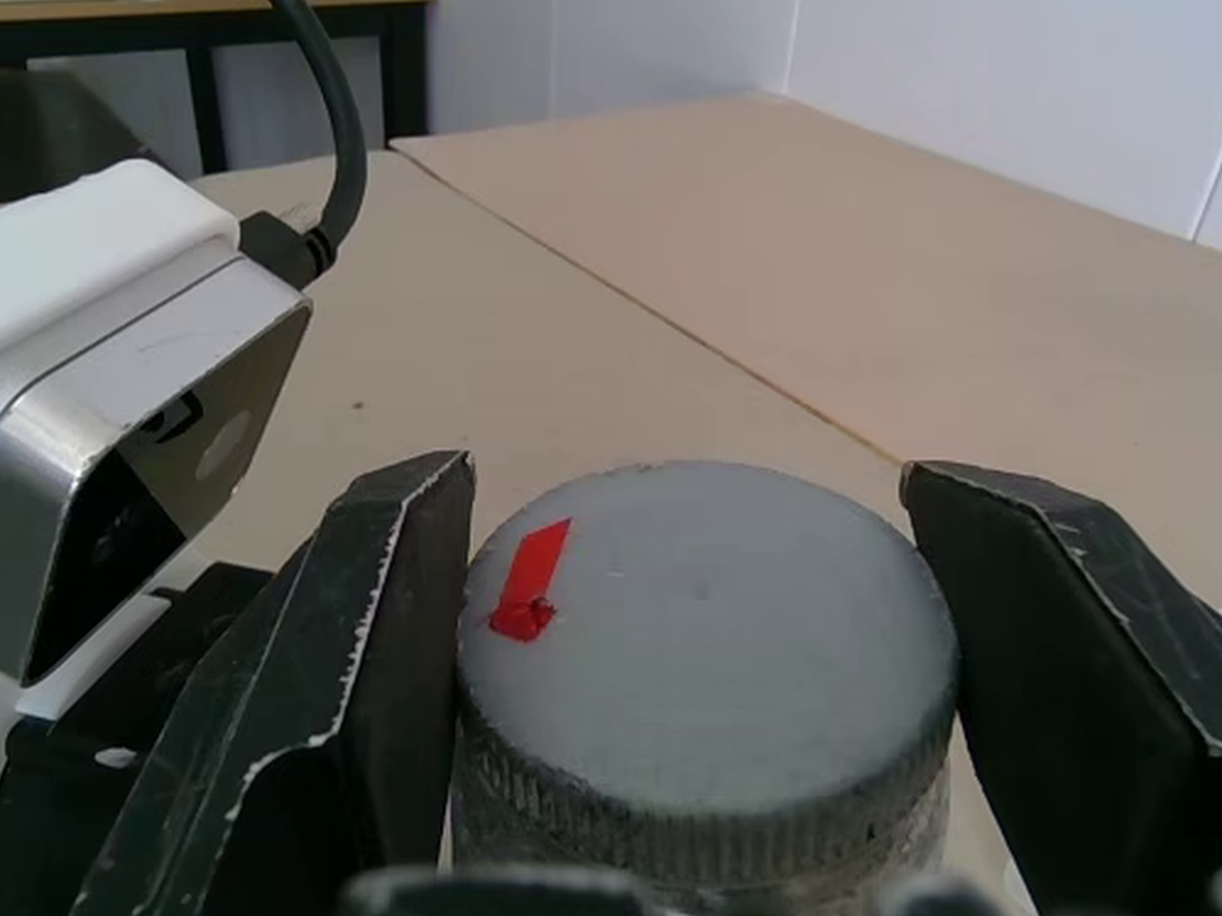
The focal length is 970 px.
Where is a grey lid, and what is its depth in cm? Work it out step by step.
Pixel: (740, 667)
Edge pixels: (467, 691), (950, 631)
Size in pixels = √((950 − 467)² + (691 − 631)²) = 487 px
True size ≈ 4.2 cm
Distance from the camera = focal length × true size / size in pixels = 970 × 4.2 / 487 = 8.4 cm
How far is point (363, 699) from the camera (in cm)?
6.2
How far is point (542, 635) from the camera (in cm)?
8.4
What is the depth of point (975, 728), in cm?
8.6
